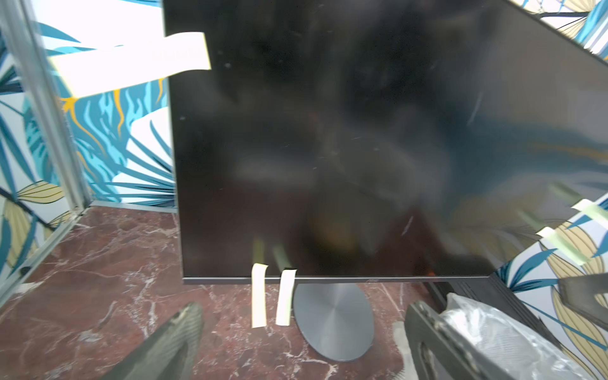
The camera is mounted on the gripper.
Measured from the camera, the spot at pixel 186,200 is 209 mm away.
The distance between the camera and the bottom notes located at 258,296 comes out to 284 mm.
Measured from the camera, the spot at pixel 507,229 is 358 mm away.
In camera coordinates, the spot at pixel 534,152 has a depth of 253 mm.
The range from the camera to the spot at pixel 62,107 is 447 mm.
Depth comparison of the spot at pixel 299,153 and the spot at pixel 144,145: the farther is the spot at pixel 144,145.
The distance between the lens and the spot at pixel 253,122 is 173 mm.
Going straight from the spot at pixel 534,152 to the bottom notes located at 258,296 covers 379 mm.
